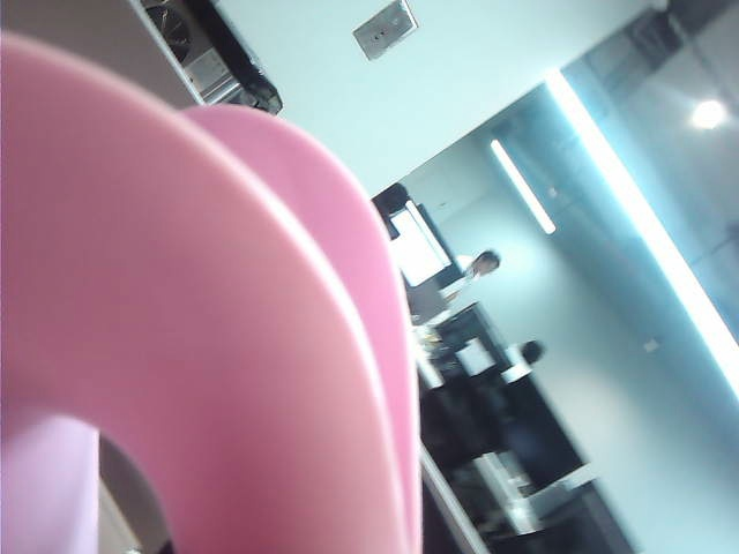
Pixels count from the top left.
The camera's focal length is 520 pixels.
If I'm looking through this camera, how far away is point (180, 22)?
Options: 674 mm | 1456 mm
1456 mm

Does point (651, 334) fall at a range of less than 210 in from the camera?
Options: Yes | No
Yes

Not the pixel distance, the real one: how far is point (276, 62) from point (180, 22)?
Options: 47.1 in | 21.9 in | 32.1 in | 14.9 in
32.1 in

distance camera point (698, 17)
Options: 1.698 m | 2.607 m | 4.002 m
2.607 m

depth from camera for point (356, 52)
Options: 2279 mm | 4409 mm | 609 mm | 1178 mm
2279 mm

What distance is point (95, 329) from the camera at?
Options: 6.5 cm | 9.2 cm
6.5 cm

